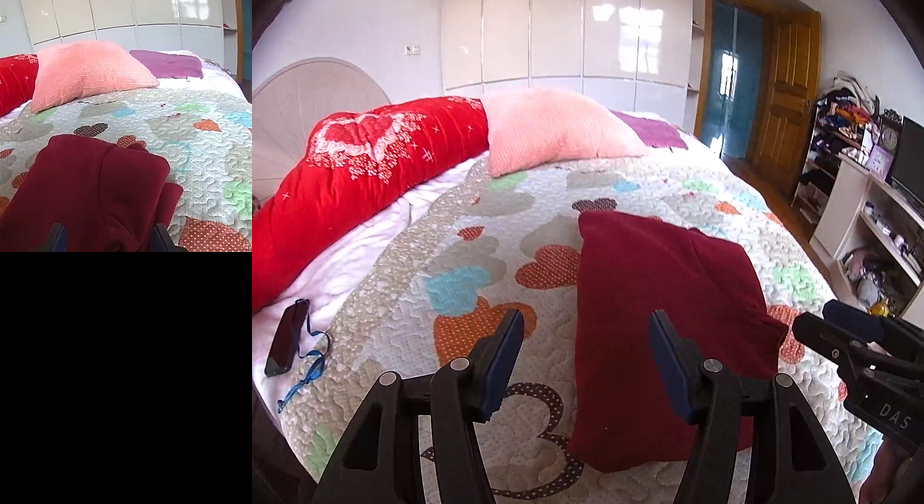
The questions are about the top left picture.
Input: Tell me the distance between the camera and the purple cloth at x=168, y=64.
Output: Approximately 0.875 m.
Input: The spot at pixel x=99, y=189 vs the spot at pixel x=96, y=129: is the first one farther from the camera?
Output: No.
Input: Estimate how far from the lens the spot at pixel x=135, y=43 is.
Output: The depth is 2.012 m.
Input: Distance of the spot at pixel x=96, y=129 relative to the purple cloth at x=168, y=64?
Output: Looks like 0.550 m.
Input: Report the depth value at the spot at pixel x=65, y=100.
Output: 0.636 m, roughly.
